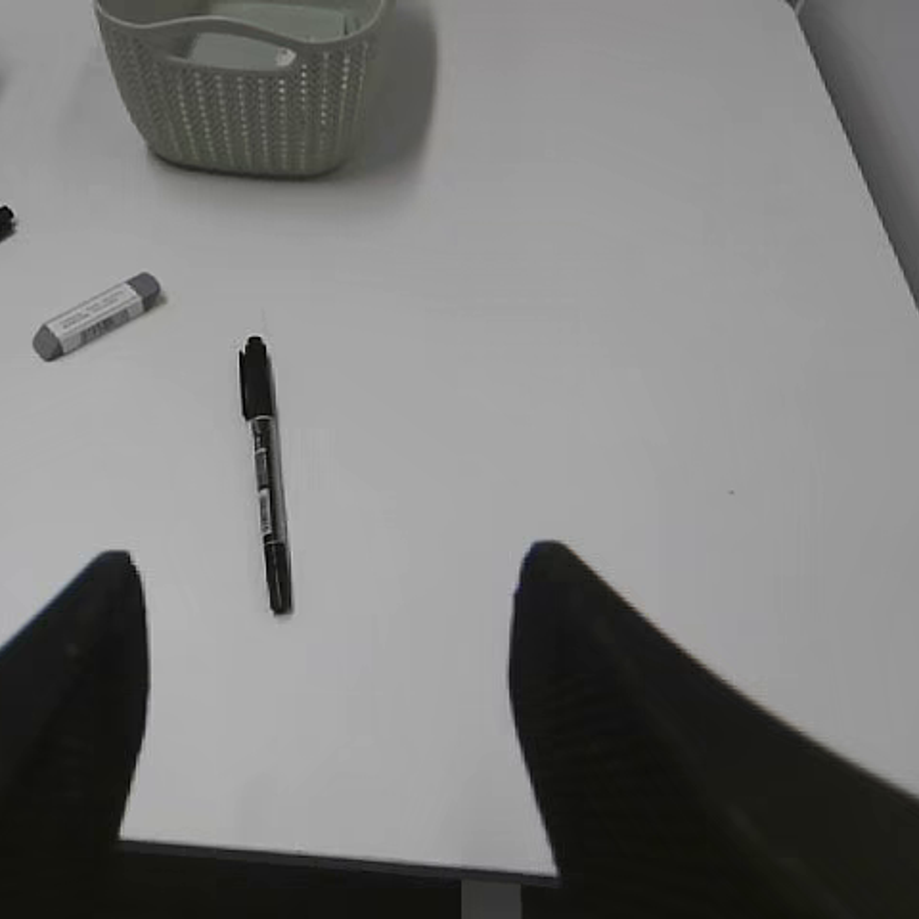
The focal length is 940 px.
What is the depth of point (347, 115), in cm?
49.3
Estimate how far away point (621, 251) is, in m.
0.496
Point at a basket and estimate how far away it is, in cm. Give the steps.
Location: (246, 87)
Endpoints: (117, 89), (374, 89)
Span in the image = 374 - 117 = 257 px
Actual span ~ 13.4 cm
Distance from the camera = focal length * actual span / span in the image = 940 * 13.4 / 257 = 49.0 cm
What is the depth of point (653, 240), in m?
0.502
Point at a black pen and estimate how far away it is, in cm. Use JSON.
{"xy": [265, 471], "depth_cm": 39.6}
